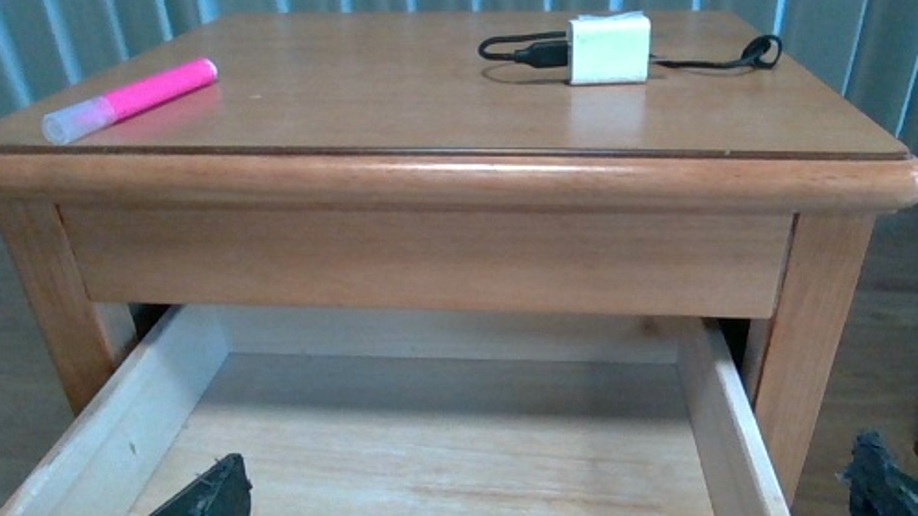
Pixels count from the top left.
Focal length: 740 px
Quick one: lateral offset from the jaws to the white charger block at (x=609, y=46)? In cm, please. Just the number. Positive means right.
7.1
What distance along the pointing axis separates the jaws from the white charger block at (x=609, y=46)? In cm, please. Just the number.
38.9
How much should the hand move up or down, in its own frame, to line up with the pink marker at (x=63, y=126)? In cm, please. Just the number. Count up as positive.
-3.6
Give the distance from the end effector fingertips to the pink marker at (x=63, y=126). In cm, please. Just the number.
37.0
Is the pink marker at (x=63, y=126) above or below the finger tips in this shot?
above
